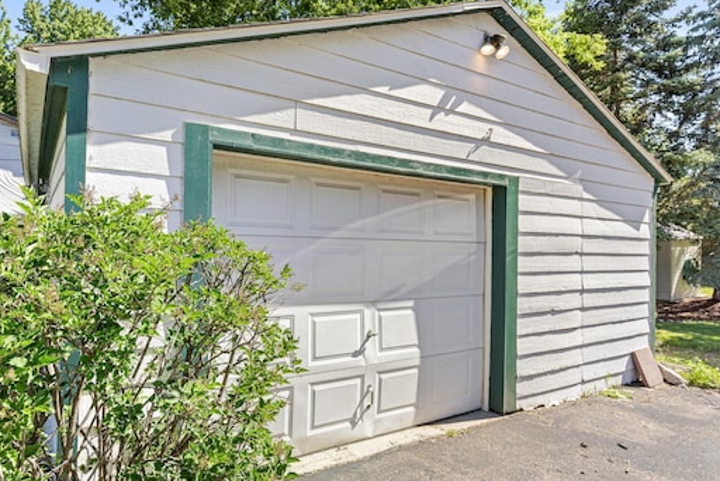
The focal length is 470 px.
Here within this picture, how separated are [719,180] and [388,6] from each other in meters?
9.58

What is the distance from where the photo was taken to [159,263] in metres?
1.49

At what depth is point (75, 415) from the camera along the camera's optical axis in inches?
63.0

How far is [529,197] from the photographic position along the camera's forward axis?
178 inches

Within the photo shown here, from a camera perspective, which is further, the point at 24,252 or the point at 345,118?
the point at 345,118

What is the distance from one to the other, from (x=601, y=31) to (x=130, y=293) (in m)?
16.0

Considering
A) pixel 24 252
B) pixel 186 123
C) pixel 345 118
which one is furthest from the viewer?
pixel 345 118

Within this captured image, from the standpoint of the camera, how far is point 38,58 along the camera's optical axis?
2.33m

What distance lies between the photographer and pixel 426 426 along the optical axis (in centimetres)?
396

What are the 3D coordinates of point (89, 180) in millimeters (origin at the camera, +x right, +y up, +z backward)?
(-1417, 312, -2386)

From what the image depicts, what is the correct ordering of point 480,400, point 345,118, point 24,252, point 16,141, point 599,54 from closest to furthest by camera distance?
1. point 24,252
2. point 345,118
3. point 480,400
4. point 16,141
5. point 599,54

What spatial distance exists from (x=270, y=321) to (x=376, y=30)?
233 cm

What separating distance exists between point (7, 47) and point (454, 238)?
25202 mm

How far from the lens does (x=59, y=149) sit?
9.95ft

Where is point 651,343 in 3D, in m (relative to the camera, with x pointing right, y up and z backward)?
(3.56, -1.27, -5.81)

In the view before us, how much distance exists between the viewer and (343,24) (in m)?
3.31

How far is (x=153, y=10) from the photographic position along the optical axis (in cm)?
1242

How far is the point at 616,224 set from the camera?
5.39 meters

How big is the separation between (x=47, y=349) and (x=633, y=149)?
5.97 m

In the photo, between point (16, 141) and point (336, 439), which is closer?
point (336, 439)

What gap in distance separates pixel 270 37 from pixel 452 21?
5.99 feet

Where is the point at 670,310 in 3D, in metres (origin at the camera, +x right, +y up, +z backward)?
(8.69, -1.96, -13.39)
